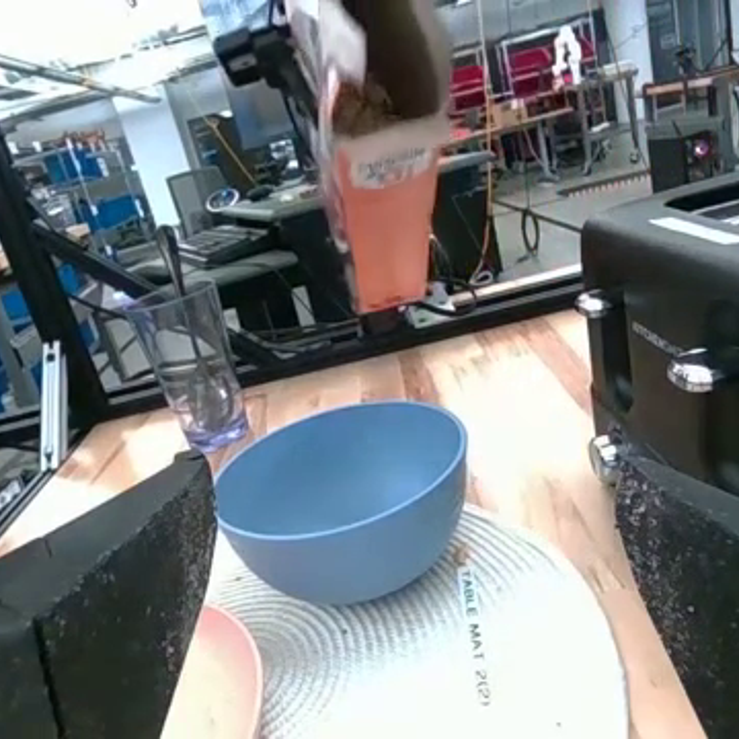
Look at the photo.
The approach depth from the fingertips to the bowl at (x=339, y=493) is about 28.6 cm.
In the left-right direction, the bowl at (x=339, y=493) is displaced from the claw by 2.1 cm to the left.
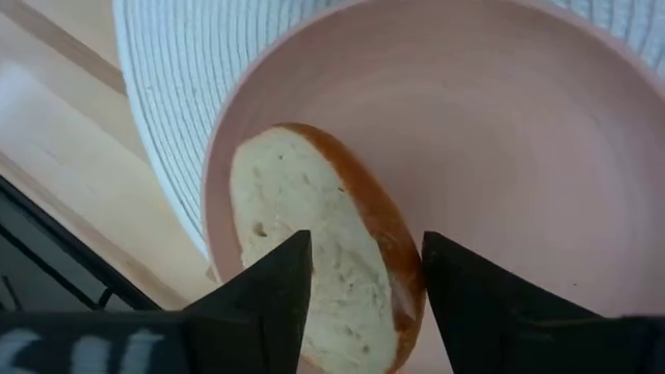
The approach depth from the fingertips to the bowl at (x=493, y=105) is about 3.6 cm.
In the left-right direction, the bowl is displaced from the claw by 5.0 cm to the right.
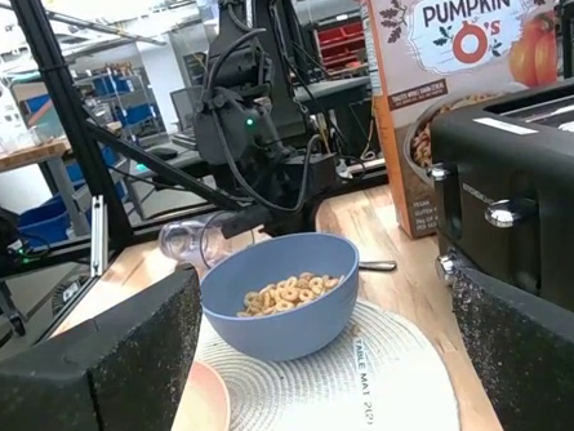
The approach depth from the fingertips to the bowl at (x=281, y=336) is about 17.0 cm.
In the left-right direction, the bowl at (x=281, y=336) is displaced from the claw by 1.6 cm to the left.
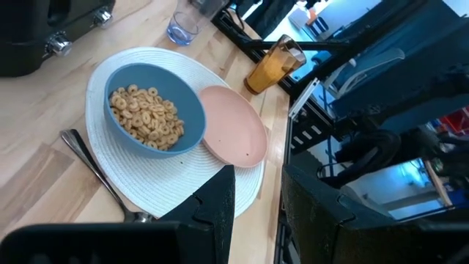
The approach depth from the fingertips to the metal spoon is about 19.5 cm.
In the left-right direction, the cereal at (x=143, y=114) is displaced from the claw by 14.6 cm to the left.
